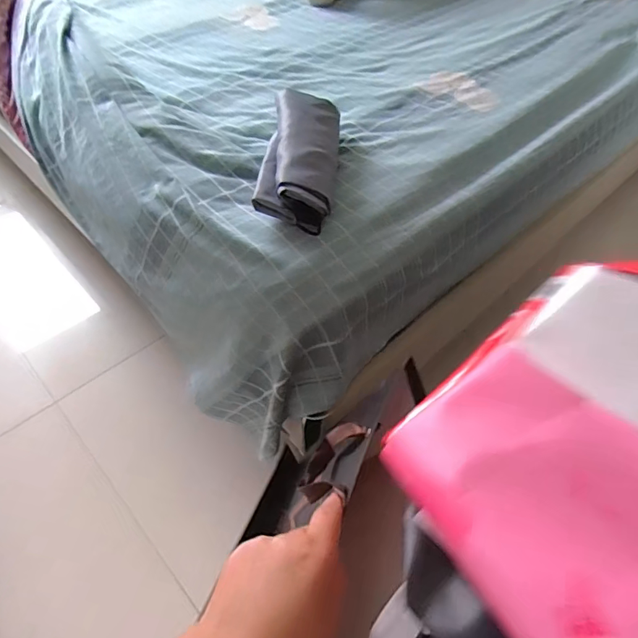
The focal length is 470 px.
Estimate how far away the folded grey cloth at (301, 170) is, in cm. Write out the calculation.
Edge pixels: (320, 97), (290, 224)
Physical size ≈ 18.1 cm
Size in the image = √((320 − 290)² + (224 − 97)²) = 130 px
Distance from the camera = focal length × physical size ÷ size in the image = 470 × 18.1 ÷ 130 = 65.4 cm
